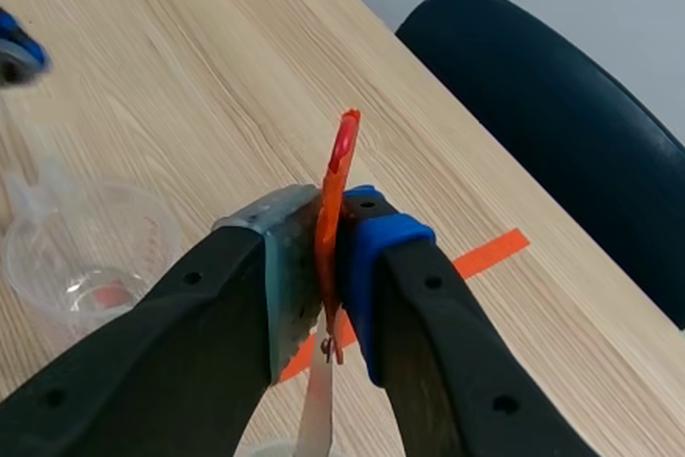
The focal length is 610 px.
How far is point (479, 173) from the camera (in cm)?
59.2
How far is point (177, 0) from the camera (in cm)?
63.8
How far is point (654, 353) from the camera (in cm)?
51.1
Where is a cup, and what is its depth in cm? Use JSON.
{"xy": [86, 248], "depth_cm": 41.7}
